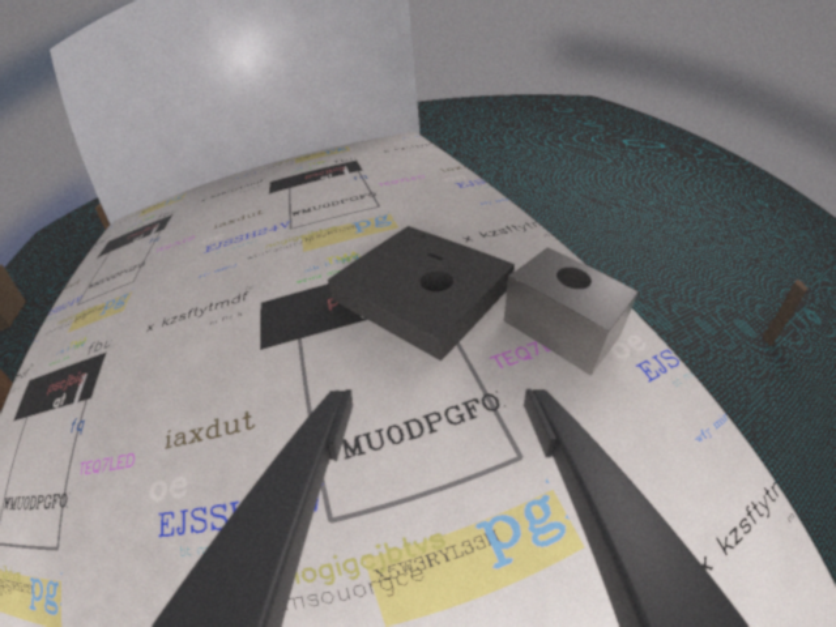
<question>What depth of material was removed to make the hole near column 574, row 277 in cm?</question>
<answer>1.2 centimetres.</answer>
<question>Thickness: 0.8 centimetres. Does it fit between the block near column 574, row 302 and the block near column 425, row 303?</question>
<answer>Yes.</answer>
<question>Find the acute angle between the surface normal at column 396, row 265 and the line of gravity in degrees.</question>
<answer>0 deg.</answer>
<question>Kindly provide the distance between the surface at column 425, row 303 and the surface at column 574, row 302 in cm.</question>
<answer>11.5 centimetres.</answer>
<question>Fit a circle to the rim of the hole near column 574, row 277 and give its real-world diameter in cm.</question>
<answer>2.9 centimetres.</answer>
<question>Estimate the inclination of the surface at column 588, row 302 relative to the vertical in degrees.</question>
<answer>90 deg.</answer>
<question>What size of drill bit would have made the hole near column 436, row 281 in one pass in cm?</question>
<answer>2.9 centimetres.</answer>
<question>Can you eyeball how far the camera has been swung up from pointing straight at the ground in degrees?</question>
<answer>47 deg.</answer>
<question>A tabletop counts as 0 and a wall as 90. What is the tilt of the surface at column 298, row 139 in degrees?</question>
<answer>90 deg.</answer>
